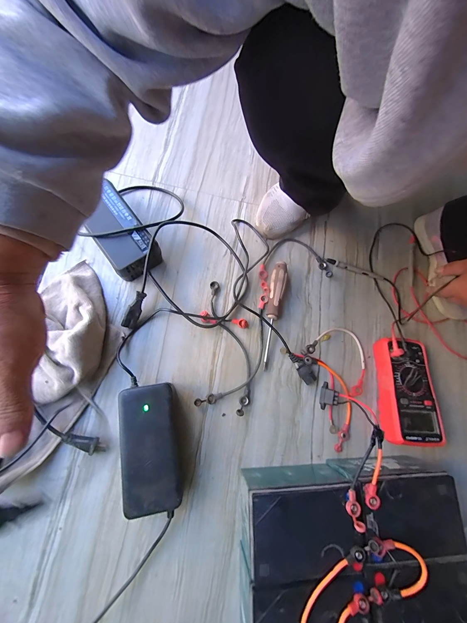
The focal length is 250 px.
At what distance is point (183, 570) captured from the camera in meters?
0.366

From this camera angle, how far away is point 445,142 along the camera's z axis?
0.432 feet

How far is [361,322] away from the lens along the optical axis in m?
0.499

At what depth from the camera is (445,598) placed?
31.1 cm

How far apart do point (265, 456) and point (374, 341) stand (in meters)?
0.295

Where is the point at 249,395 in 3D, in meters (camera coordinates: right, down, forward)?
(0.028, 0.146, 0.436)

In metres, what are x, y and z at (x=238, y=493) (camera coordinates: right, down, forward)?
(0.008, 0.290, 0.399)

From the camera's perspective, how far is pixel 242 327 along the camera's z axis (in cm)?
46.4

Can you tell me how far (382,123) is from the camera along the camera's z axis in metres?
0.119

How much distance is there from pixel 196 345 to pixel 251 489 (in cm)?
23.1

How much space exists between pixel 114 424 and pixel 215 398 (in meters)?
0.164

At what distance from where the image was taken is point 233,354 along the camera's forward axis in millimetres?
456

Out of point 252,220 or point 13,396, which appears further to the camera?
point 252,220

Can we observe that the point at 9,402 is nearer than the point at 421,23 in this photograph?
No

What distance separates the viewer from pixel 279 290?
18.32 inches

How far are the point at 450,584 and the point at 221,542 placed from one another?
302 millimetres

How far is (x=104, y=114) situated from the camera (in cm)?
18.7

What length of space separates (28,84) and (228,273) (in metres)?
0.365

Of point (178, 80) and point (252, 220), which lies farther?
point (252, 220)

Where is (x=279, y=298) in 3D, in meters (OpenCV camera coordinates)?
(0.086, -0.024, 0.468)

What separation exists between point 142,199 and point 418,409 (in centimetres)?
63.6

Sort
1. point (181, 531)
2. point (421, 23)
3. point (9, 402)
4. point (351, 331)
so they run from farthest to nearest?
point (351, 331) > point (181, 531) > point (9, 402) > point (421, 23)

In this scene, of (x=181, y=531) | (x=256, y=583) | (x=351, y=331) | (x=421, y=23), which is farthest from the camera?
(x=351, y=331)
